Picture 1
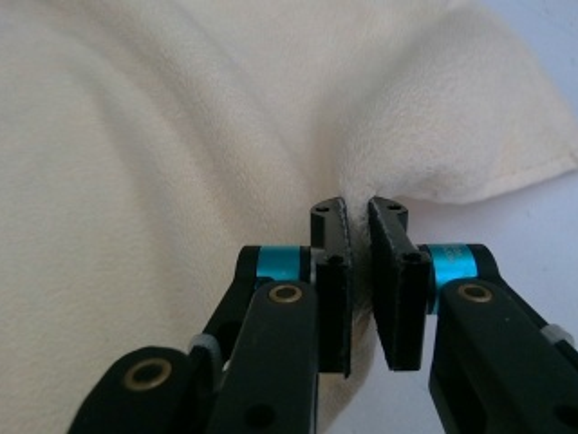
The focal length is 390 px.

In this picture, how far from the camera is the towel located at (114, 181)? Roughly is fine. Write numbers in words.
One hundred eighty-two millimetres
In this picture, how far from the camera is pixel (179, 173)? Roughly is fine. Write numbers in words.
One hundred eighty millimetres
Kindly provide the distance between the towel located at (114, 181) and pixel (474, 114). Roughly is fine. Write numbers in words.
One hundred fifty-five millimetres
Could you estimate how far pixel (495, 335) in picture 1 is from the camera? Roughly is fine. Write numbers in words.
Fifty-eight millimetres
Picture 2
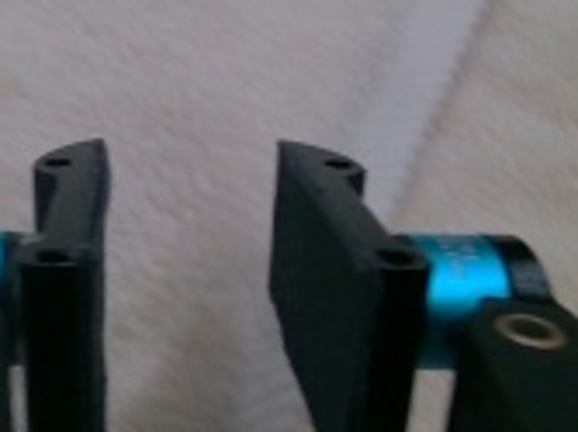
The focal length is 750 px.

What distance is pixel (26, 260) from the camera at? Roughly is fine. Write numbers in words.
Seventy-one millimetres
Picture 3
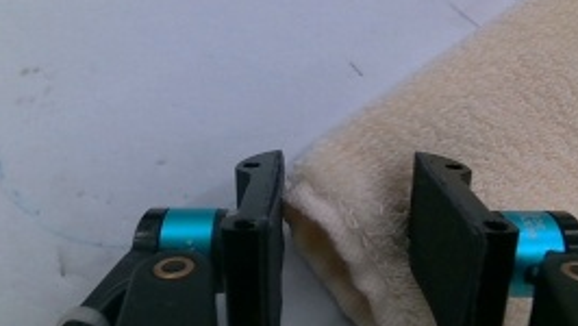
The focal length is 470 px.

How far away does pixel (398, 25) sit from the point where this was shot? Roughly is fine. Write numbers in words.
One hundred forty-three millimetres
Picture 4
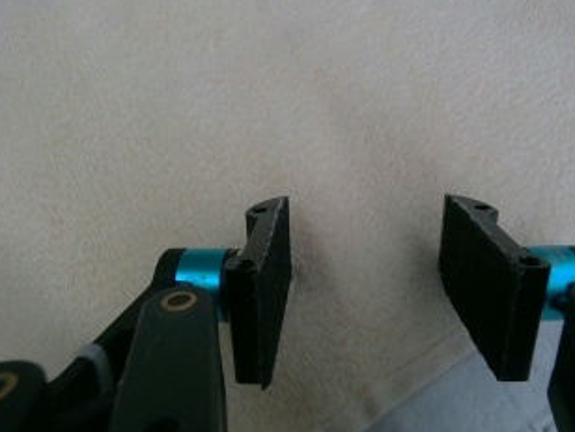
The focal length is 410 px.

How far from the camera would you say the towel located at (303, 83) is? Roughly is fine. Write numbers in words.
One hundred fifty-nine millimetres
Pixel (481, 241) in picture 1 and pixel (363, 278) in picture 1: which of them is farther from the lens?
Pixel (481, 241) in picture 1
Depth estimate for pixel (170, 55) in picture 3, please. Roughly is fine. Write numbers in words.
One hundred thirty-one millimetres
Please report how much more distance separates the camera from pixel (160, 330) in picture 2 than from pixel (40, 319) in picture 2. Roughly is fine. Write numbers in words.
Sixty-nine millimetres
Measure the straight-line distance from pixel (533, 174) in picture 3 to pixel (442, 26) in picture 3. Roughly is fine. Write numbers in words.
Sixty millimetres
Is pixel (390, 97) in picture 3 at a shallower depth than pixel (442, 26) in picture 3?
Yes
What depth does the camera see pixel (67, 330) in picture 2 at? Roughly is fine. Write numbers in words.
Seventy-three millimetres
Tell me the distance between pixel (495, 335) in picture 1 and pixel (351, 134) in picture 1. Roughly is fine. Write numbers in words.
Ninety-three millimetres
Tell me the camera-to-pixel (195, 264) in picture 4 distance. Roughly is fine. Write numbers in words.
Eighty-two millimetres
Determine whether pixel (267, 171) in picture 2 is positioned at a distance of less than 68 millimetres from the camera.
No
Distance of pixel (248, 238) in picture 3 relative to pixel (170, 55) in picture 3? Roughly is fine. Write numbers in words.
Seventy-nine millimetres
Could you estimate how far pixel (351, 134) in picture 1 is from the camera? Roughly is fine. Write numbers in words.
One hundred thirty-eight millimetres
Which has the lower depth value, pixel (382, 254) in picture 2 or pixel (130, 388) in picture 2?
Pixel (382, 254) in picture 2
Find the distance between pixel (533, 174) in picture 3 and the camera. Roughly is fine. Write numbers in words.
One hundred five millimetres
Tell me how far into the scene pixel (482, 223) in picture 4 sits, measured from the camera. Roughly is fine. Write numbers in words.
Eighty-one millimetres
